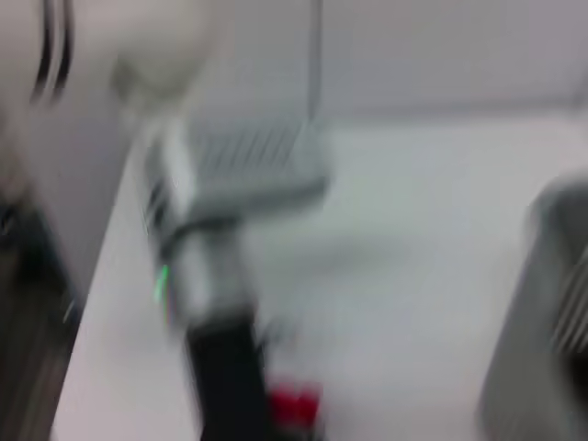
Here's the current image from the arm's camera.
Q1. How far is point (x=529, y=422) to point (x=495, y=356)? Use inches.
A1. 3.0 inches.

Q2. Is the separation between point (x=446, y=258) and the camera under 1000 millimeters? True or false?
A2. True.

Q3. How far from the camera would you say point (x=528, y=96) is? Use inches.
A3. 29.0 inches.

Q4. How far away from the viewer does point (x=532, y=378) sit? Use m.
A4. 0.356 meters.

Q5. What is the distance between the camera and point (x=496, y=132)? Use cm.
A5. 68.7 centimeters.

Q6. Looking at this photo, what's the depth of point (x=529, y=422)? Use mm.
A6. 362 millimeters.

